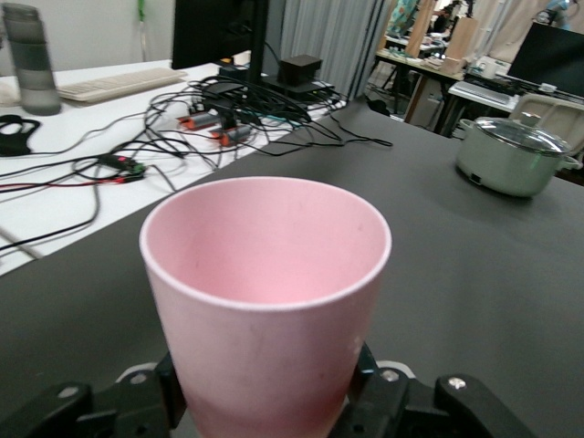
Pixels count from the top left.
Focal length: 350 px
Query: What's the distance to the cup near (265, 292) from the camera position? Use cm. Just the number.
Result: 15.0
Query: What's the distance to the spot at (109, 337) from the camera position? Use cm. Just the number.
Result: 39.6
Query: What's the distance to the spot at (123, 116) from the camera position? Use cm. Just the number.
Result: 89.0
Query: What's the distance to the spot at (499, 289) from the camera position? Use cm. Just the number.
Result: 60.4
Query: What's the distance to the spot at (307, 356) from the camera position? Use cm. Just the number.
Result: 8.2
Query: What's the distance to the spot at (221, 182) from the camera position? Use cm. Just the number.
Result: 12.6
